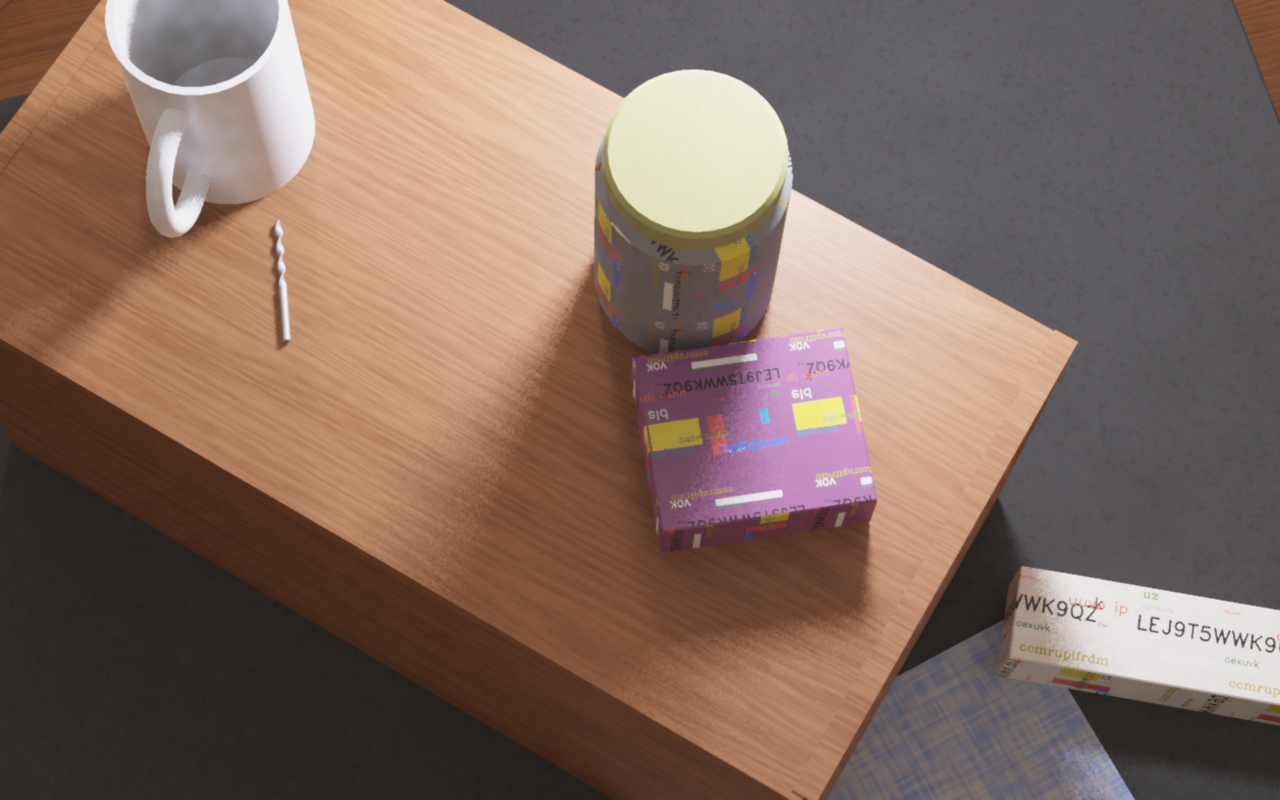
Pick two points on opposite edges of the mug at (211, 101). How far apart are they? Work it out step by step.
True size ≈ 6.8 cm
Edges: (139, 119), (305, 80)
Apparent size = √((305 − 139)² + (119 − 80)²) = 171 px
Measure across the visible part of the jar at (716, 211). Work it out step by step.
True size ≈ 7.3 cm
Edges: (594, 211), (787, 211)
Apparent size = 787 − 594 = 193 px
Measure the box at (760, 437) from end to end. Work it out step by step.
True size ≈ 8.7 cm
Edges: (644, 455), (861, 423)
Apparent size = √((861 − 644)² + (455 − 423)²) = 219 px
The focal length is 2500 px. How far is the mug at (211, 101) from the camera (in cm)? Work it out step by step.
Distance from the camera = focal length × true size / apparent size = 2500 × 6.8 / 171 = 99.4 cm
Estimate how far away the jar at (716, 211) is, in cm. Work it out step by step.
Distance from the camera = focal length × true size / apparent size = 2500 × 7.3 / 193 = 94.6 cm
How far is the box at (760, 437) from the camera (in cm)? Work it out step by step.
Distance from the camera = focal length × true size / apparent size = 2500 × 8.7 / 219 = 99.3 cm
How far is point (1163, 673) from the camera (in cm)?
117.2
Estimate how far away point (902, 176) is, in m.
1.297
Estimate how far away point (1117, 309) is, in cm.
127.5
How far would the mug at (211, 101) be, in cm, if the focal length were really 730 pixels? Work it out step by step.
Distance from the camera = focal length × true size / apparent size = 730 × 6.8 / 171 = 29.0 cm
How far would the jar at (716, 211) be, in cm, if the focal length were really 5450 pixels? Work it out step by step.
Distance from the camera = focal length × true size / apparent size = 5450 × 7.3 / 193 = 206.1 cm
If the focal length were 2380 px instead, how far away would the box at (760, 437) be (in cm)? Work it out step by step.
Distance from the camera = focal length × true size / apparent size = 2380 × 8.7 / 219 = 94.5 cm
